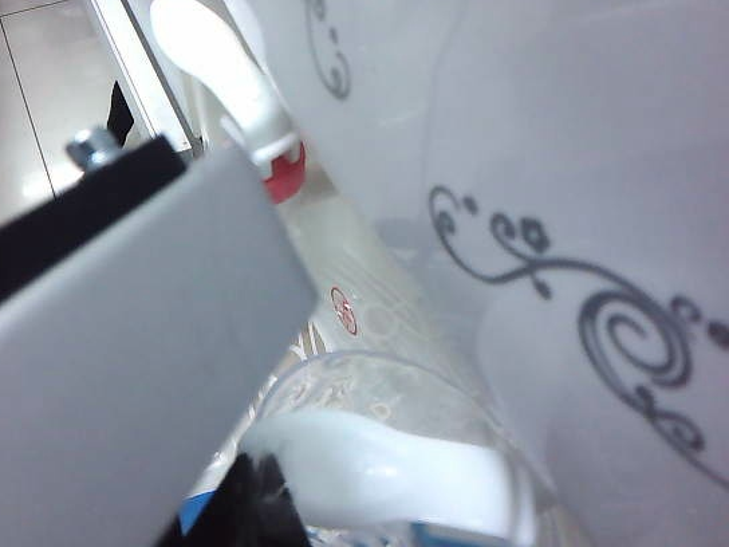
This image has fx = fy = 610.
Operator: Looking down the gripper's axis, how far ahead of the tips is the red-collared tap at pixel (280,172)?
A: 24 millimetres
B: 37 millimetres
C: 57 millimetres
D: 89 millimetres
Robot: D: 89 millimetres
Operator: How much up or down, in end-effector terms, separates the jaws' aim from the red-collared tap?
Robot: up 6 millimetres
